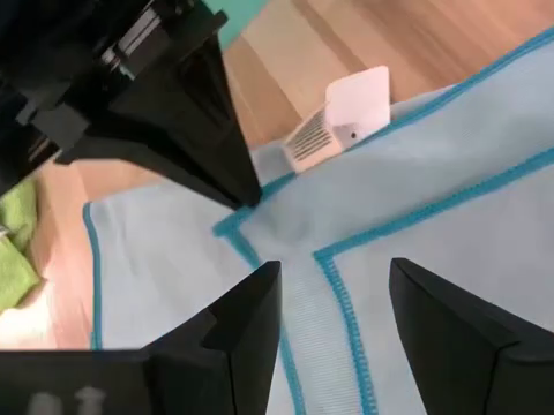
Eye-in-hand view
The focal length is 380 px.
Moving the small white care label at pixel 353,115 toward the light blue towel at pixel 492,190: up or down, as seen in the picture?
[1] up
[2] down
[2] down
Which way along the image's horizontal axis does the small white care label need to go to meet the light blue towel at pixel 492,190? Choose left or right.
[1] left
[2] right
[2] right
